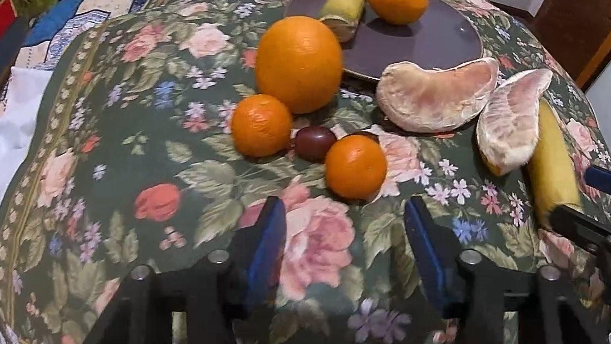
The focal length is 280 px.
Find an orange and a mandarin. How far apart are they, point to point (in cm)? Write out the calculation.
Orange: pixel (298, 67), depth: about 15.5 cm
Mandarin: pixel (260, 124), depth: about 14.7 cm
Gap in the image plane: about 3.8 cm
Depth gap = 15.5 - 14.7 = 0.8 cm
Straight-line distance = sqrt(gap in the image plane^2 + depth gap^2) = sqrt(3.8^2 + 0.8^2) = 3.9 cm
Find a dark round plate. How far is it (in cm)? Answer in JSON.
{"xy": [442, 40], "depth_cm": 26.4}
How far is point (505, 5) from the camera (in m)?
1.819
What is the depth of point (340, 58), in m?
0.171
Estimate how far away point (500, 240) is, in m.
0.141
